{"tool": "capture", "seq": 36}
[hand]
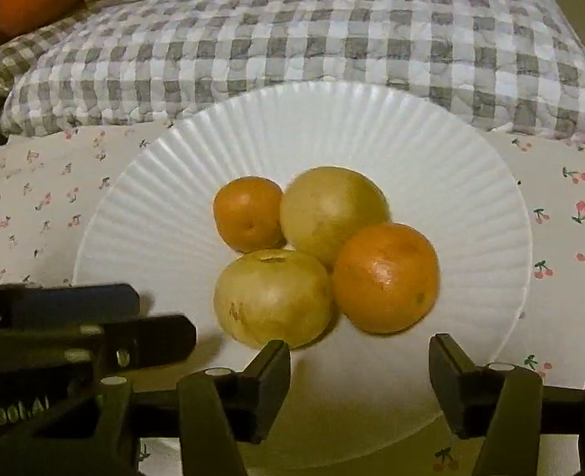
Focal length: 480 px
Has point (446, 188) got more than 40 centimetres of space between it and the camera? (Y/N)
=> N
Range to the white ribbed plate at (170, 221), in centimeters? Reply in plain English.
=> The estimated depth of the white ribbed plate at (170, 221) from the camera is 24.4 centimetres.
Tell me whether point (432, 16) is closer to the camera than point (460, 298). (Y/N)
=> N
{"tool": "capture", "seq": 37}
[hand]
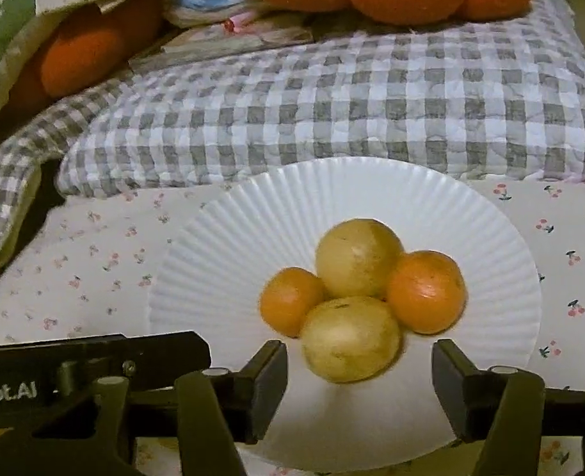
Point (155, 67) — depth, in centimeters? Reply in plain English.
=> The camera sees point (155, 67) at a depth of 55.8 centimetres.
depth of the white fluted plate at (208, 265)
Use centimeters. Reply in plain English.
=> The estimated depth of the white fluted plate at (208, 265) from the camera is 30.4 centimetres.
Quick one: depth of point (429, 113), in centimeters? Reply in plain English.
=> Measured from the camera, point (429, 113) is 34.9 centimetres away.
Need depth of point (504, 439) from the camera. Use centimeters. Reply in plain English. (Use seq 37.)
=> From where the picture was taken, point (504, 439) is about 6.5 centimetres away.
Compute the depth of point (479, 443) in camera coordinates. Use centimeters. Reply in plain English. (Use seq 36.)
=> Relative to the camera, point (479, 443) sits at a depth of 17.3 centimetres.
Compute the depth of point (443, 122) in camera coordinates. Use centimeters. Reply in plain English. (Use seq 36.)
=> Looking through the camera, point (443, 122) is about 21.6 centimetres away.
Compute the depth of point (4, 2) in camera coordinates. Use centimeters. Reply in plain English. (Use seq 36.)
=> Point (4, 2) is at a depth of 49.9 centimetres.
